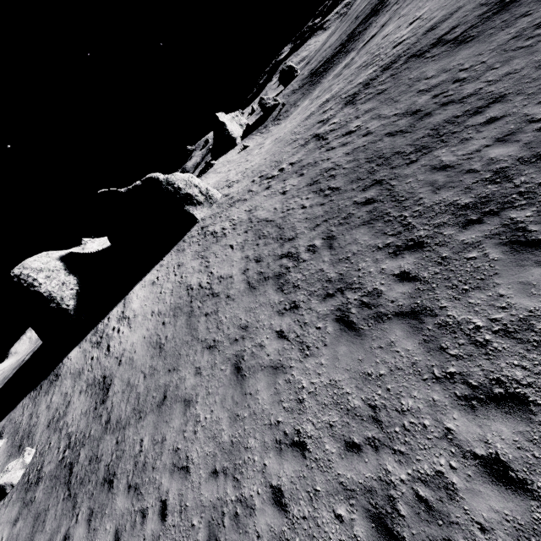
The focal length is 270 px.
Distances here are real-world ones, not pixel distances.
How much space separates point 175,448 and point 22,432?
1530 cm

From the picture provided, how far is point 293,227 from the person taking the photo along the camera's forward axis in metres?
12.9

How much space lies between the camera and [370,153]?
12.2 metres

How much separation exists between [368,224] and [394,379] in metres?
5.37

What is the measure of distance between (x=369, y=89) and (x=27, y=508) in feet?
93.9

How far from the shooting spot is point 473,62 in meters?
10.7

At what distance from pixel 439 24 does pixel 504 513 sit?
2248cm

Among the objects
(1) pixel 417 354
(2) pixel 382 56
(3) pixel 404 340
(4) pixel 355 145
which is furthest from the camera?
(2) pixel 382 56

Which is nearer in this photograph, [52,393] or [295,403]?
[295,403]

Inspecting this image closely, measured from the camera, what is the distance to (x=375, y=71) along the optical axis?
19172mm

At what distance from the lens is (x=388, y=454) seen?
4891 mm

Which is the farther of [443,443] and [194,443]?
[194,443]

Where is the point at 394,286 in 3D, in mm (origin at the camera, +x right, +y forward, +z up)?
(3201, 6992, -426)

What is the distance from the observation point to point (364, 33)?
41438mm

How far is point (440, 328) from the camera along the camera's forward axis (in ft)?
18.3

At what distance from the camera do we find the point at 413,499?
169 inches

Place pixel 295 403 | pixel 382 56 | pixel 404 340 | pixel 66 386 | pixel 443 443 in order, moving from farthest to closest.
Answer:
pixel 382 56 → pixel 66 386 → pixel 295 403 → pixel 404 340 → pixel 443 443

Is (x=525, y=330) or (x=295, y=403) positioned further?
(x=295, y=403)

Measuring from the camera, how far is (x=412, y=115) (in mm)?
11703

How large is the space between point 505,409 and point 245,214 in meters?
16.7

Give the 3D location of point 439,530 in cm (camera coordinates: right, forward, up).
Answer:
(244, 390, -375)

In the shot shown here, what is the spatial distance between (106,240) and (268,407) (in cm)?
2834

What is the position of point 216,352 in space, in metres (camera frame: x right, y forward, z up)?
(-2.12, 10.67, -3.22)
